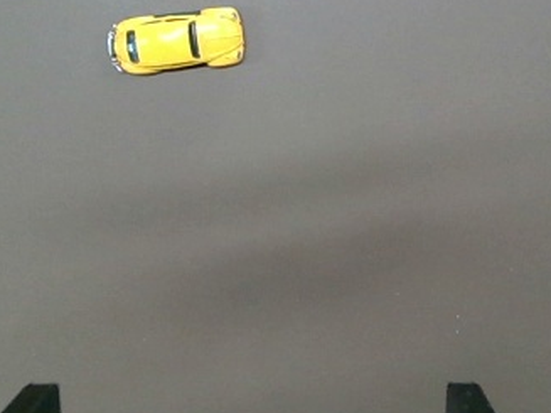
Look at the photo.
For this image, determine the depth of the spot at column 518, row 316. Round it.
0.61 m
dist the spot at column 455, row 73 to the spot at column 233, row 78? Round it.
0.19 m
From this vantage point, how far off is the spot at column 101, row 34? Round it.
0.54 m
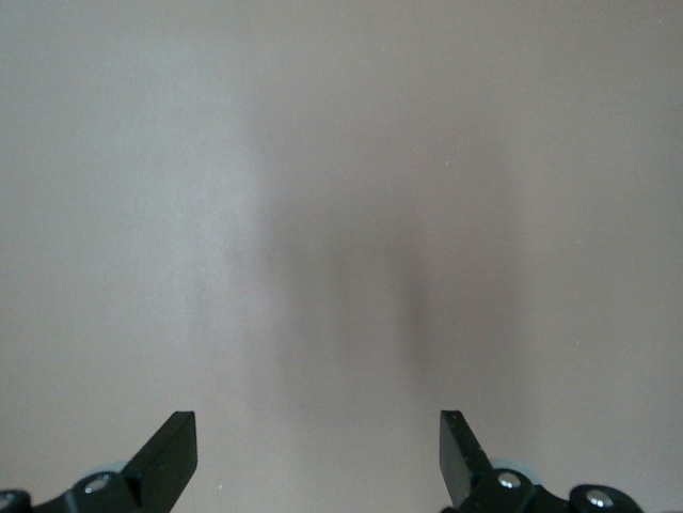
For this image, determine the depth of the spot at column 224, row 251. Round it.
0.35 m
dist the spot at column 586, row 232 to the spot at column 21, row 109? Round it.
0.50 m
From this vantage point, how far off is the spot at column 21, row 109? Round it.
0.31 m
